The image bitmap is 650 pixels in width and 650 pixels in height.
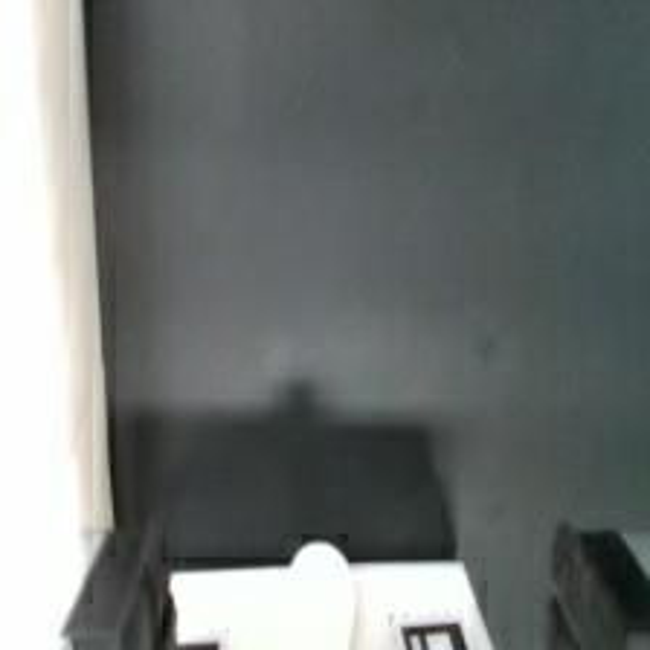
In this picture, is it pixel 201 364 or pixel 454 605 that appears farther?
pixel 454 605

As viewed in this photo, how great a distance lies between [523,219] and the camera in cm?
13.7

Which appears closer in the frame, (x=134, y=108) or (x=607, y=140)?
(x=134, y=108)

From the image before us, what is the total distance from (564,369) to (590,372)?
0.40 inches

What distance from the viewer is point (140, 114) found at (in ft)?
0.38

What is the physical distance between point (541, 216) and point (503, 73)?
2.8 cm

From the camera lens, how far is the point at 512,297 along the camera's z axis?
0.470 feet

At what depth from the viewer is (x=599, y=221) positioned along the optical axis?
0.14 meters

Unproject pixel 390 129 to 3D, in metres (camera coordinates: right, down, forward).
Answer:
(0.017, -0.029, 0.125)

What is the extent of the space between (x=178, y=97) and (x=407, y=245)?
66mm

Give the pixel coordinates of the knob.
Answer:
[320,584]

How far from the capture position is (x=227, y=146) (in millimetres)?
119

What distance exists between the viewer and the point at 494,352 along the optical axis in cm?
14.7

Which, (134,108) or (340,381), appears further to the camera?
(340,381)

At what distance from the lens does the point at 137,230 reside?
0.12 meters

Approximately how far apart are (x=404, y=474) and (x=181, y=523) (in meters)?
0.07

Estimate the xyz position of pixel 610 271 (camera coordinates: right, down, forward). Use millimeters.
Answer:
(90, -9, 147)

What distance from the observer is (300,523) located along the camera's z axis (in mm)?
151
